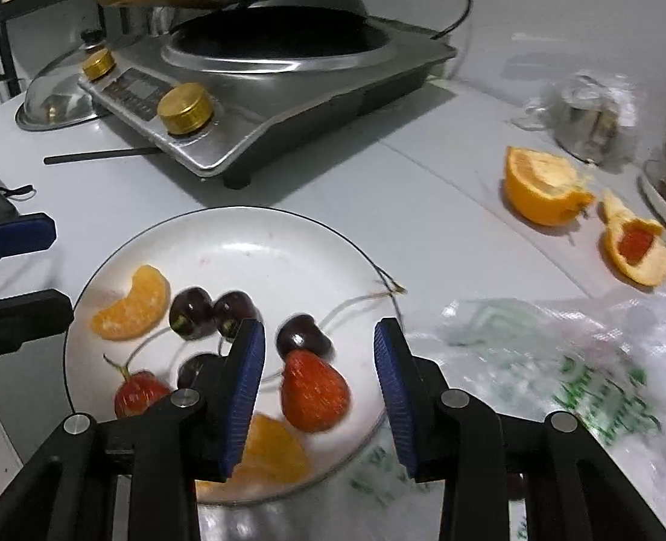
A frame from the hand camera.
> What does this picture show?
A gripper is held over a white plate of cherries, strawberries and orange pieces on a counter, with a cooktop, orange peel and a plastic bag nearby.
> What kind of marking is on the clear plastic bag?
Green printing
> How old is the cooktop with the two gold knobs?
The photo can't show how old the cooktop is.
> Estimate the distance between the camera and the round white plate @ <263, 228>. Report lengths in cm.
24.4 cm
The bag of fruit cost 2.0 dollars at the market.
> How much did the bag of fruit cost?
2.0 dollars
